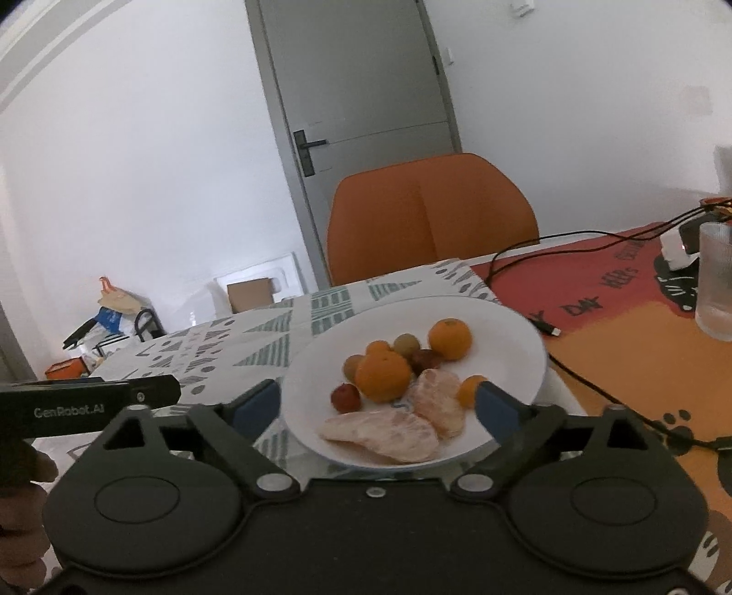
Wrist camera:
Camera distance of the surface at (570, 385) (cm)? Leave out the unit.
23.7

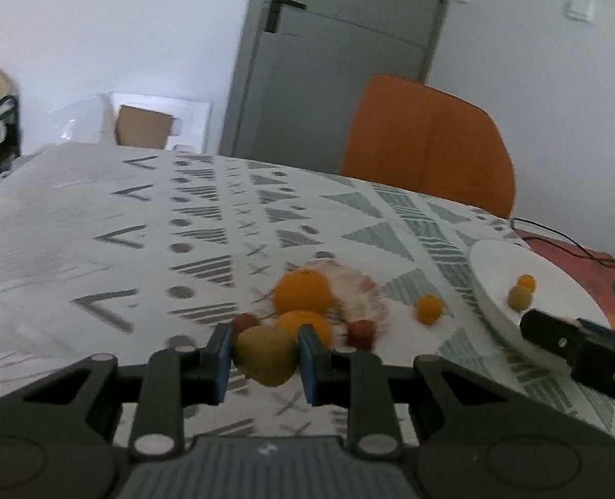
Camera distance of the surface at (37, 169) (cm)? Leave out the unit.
35.3

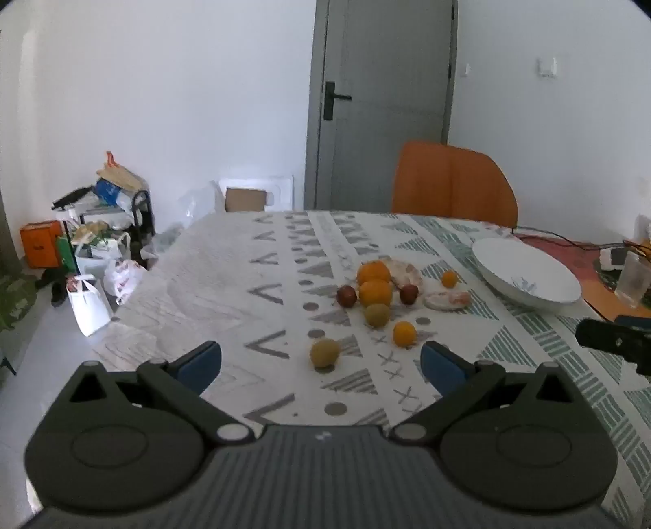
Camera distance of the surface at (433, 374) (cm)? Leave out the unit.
11.7

